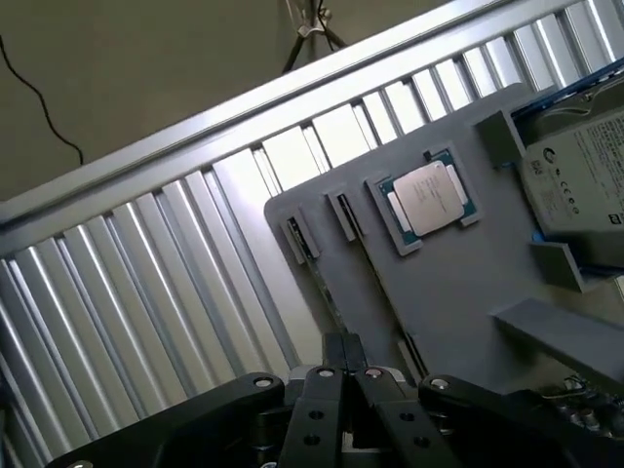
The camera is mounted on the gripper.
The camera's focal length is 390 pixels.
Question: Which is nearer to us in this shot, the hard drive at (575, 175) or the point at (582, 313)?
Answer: hard drive at (575, 175)

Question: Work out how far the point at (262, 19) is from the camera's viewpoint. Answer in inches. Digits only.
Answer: 42.8

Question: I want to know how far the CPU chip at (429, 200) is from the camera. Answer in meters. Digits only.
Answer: 0.259

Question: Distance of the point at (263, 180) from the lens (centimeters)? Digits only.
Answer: 27.9

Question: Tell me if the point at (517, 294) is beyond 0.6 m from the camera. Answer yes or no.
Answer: No

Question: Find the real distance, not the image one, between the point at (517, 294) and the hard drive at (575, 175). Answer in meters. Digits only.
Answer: 0.098

